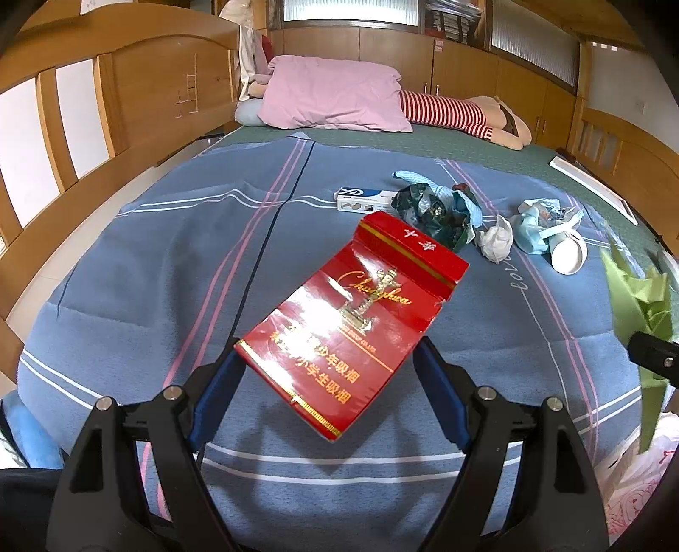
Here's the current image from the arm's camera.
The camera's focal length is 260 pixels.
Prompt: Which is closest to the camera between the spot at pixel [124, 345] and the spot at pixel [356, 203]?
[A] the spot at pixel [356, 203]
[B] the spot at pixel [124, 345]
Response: B

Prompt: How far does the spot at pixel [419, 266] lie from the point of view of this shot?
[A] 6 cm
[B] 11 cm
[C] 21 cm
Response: B

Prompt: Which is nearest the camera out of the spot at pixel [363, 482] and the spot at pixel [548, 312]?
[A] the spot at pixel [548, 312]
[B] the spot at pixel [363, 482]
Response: B

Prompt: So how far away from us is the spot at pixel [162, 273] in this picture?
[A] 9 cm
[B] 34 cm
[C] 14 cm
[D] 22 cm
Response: D

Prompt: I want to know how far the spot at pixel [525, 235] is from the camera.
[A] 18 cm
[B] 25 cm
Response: B

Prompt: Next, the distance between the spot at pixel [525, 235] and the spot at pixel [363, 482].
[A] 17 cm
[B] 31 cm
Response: B

